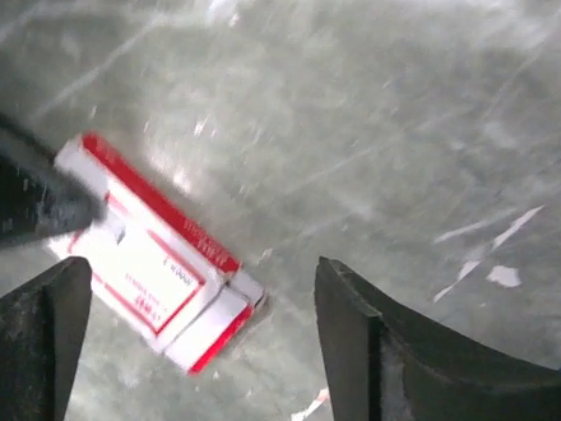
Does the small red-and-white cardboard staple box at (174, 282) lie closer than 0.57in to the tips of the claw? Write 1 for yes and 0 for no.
0
